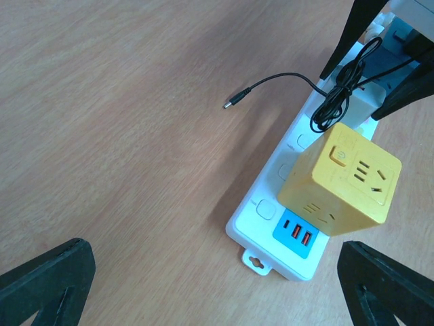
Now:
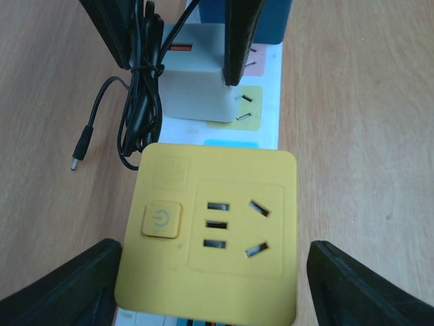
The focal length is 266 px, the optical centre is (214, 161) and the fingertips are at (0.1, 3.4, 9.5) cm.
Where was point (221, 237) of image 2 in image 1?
[362, 177]
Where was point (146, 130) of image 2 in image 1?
[332, 117]
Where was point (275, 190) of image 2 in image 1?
[390, 172]
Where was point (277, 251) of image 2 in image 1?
[384, 194]
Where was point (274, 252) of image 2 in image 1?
[383, 194]
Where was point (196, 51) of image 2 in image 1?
[367, 92]
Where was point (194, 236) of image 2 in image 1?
[351, 170]
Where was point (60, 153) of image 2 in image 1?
[216, 93]
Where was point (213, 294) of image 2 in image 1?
[353, 195]
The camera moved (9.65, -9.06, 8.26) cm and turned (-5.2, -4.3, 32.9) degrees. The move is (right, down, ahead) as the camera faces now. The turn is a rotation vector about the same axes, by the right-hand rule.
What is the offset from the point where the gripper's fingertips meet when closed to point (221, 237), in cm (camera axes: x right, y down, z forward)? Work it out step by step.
Match in image 1: (362, 177)
Lens distortion: small
Corrected for the turn = (362, 177) rotated by (5.2, 4.3, -32.9) degrees = (367, 61)
Shift in y = 61 - 237 = -176 px
Pixels from centre = 61 - 161 = -100 px
Depth = (focal length * move down - pixels from centre * move ahead) / shift = (266 * (-9.06) - (-100) * 8.26) / (-176) = (-2409.96 - (-826)) / (-176) = -1583.96 / (-176) = 9.0 cm
Right of the camera = (x - centre x) * depth / focal length = (221 - 214) * 9.0 / 266 = 0.2 cm
Down from the camera = (y - centre y) * depth / focal length = (237 - 161) * 9.0 / 266 = 2.6 cm
Offset = (right, down, depth) - fingertips = (0.2, 2.6, 9.0) - (0.1, 3.4, 9.5) = (0.1, -0.8, -0.5) cm
Is that point where the fingertips would close? yes
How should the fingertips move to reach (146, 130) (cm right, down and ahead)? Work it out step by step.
Match in image 1: (332, 117)
Lens distortion: small
Corrected for the turn = (332, 117) rotated by (5.2, 4.3, -32.9) degrees = (306, 24)
Shift in x = 306 - 146 = 160 px
Pixels from centre = 306 - 214 = 92 px
Depth = (focal length * move right - pixels from centre * move ahead) / shift = (266 * 9.65 - 92 * 8.26) / 160 = (2566.9 - 759.92) / 160 = 1806.98 / 160 = 11.3 cm
Right of the camera = (x - centre x) * depth / focal length = (146 - 214) * 11.3 / 266 = -2.9 cm
Down from the camera = (y - centre y) * depth / focal length = (130 - 161) * 11.3 / 266 = -1.3 cm
Offset = (right, down, depth) - fingertips = (-2.9, -1.3, 11.3) - (0.1, 3.4, 9.5) = (-3.0, -4.7, 1.8) cm
Is that point where the fingertips would close? no
